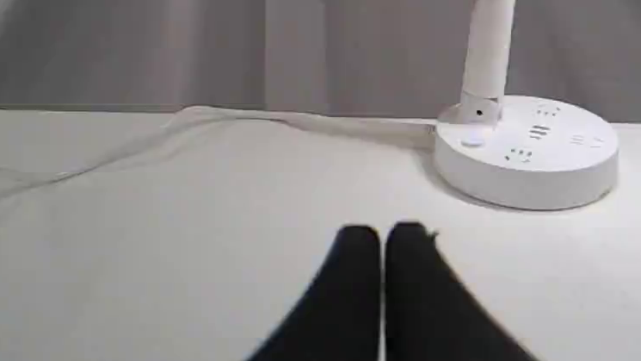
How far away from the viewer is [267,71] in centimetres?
145.4

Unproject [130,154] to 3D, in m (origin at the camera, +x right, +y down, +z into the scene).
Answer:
(-0.157, -0.022, 0.658)

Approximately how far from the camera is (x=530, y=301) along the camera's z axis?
0.471 metres

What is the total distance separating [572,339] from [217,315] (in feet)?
0.671

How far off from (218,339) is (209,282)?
2.14 inches

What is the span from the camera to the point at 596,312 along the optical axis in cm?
46.2

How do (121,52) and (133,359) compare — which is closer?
(133,359)

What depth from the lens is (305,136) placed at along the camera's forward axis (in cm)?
68.2

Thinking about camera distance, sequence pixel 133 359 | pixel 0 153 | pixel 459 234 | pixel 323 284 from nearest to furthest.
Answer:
pixel 323 284
pixel 133 359
pixel 459 234
pixel 0 153

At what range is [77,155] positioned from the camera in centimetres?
66.0

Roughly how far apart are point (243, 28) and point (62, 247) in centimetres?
94.6

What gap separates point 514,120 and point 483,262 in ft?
0.551

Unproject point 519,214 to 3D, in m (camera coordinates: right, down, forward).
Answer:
(0.144, 0.025, 0.559)

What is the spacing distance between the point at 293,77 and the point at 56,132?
0.783 metres

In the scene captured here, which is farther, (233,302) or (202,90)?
(202,90)

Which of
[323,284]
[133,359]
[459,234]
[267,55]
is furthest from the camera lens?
[267,55]

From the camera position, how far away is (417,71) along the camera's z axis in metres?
1.398

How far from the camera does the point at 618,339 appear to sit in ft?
1.447

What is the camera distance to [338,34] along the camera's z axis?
1399 mm

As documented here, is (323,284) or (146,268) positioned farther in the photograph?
(146,268)

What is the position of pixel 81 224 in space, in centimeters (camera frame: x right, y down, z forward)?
(-16.7, 2.9, 56.4)

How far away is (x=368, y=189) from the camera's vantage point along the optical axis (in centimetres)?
59.6

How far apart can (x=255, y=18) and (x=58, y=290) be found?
989mm
